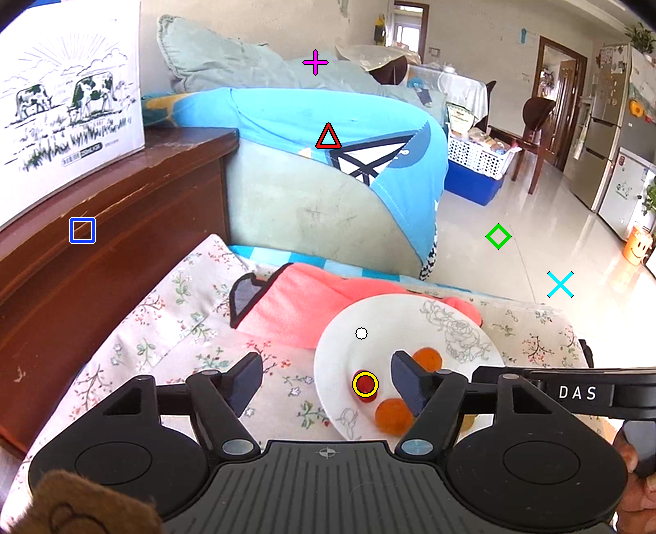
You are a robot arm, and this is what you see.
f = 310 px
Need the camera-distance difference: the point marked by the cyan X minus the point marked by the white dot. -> 0.742 metres
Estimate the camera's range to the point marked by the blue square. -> 0.193 metres
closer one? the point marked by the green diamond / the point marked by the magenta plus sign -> the point marked by the magenta plus sign
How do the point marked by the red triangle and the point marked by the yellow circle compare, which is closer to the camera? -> the point marked by the yellow circle
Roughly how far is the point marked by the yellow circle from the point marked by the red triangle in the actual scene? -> 0.293 metres
